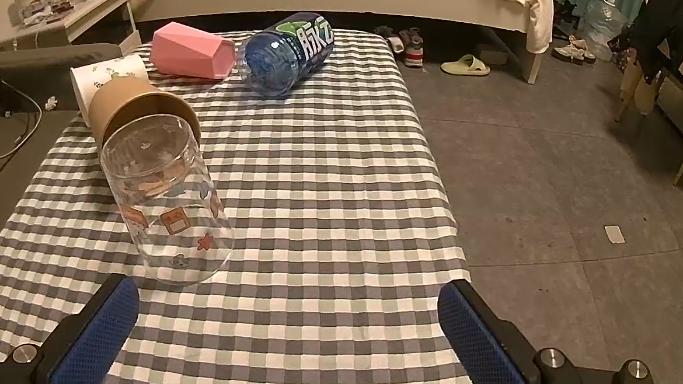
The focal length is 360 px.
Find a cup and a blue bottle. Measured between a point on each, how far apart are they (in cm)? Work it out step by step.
Cup: pixel (161, 187), depth ≈ 19.0 cm
Blue bottle: pixel (291, 50), depth ≈ 35.8 cm
Difference across the image ≈ 15.4 cm
Depth difference = 35.8 − 19.0 = 16.8 cm
Straight-line distance = √(difference across the image² + depth difference²) = √(15.4² + 16.8²) = 22.8 cm
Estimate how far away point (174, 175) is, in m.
0.192
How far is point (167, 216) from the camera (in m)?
0.199
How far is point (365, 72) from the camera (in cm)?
42.5
